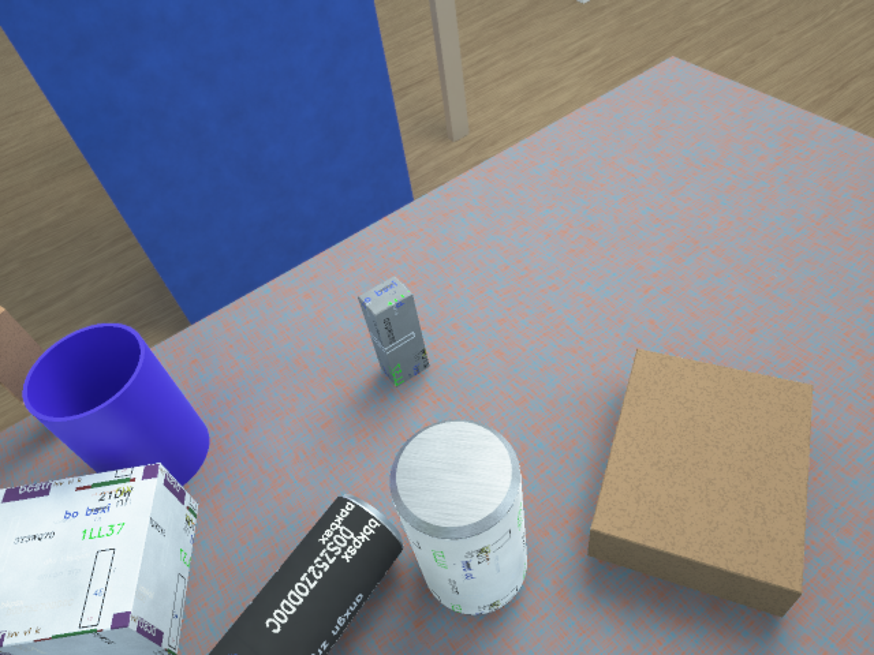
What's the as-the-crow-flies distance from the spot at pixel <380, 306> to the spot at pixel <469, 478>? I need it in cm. 16.9cm
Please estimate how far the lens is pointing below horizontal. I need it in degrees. 49°
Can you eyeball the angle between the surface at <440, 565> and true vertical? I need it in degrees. 0°
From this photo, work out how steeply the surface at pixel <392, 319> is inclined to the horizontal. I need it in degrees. 90°
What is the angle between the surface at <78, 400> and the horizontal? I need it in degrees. 90°
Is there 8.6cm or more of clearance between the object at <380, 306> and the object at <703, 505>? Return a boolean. true
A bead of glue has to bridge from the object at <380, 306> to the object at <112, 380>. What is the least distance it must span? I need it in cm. 14.2cm
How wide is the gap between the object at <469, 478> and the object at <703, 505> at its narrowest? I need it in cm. 3.8cm
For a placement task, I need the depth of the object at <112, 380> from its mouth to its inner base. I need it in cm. 10.5cm
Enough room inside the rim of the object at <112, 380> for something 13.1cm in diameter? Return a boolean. false
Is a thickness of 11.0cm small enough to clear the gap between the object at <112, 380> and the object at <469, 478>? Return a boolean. true
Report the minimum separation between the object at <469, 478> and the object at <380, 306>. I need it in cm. 11.9cm
